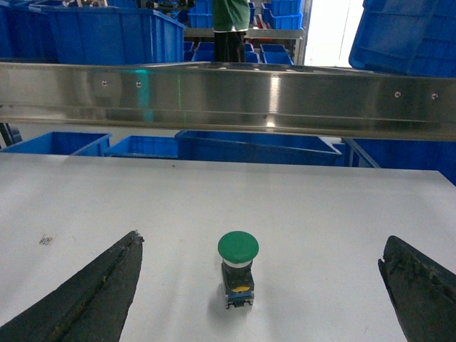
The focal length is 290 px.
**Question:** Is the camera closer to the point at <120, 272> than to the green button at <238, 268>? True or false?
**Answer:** True.

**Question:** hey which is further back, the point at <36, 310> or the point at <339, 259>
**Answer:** That's the point at <339, 259>.

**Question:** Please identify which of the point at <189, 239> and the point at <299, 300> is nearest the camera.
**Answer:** The point at <299, 300> is closest.

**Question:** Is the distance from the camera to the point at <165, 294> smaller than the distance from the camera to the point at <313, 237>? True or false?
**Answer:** True.

